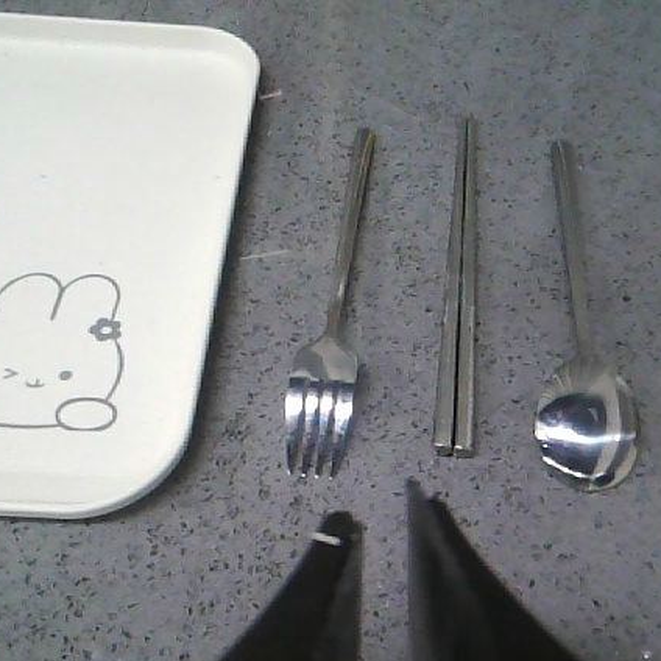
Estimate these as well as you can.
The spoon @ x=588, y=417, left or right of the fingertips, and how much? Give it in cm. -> right 7.3
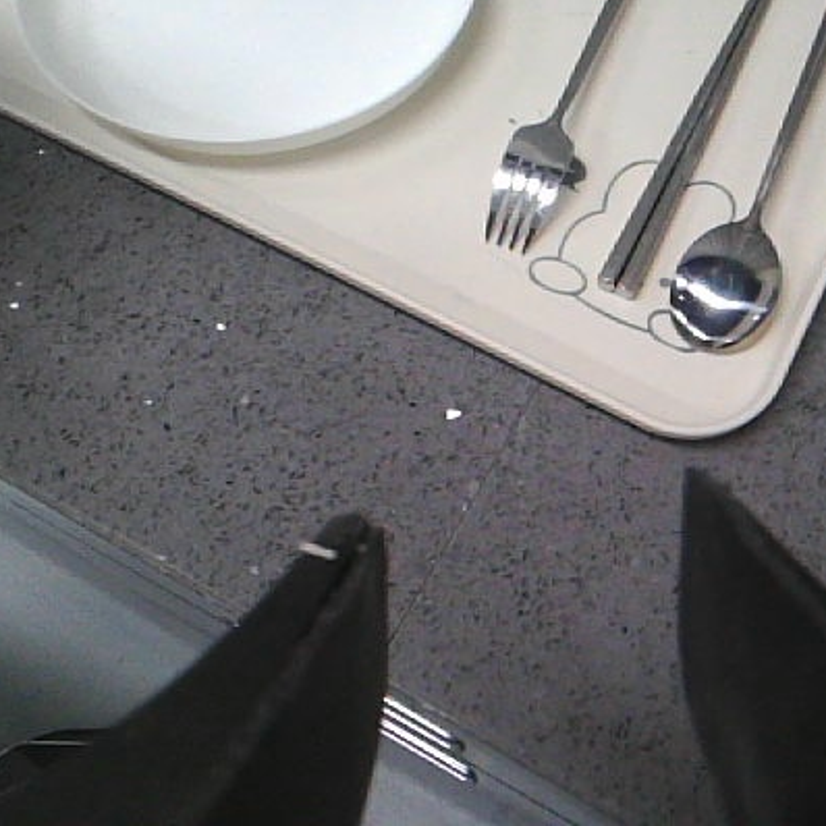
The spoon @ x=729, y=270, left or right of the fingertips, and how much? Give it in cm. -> right 6.9
